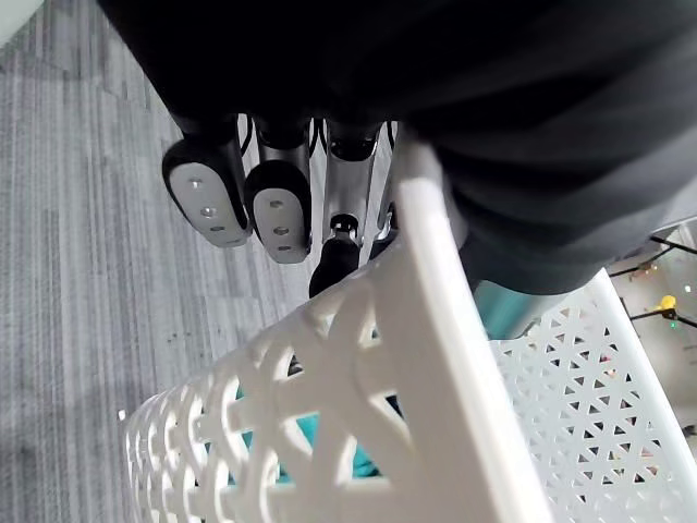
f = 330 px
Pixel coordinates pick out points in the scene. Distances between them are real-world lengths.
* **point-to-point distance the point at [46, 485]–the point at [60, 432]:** 6.6 cm
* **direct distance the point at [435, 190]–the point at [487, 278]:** 2.6 cm
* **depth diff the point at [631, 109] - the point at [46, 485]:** -38.4 cm
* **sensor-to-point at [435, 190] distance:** 5.9 cm
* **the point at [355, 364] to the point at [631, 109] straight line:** 5.9 cm
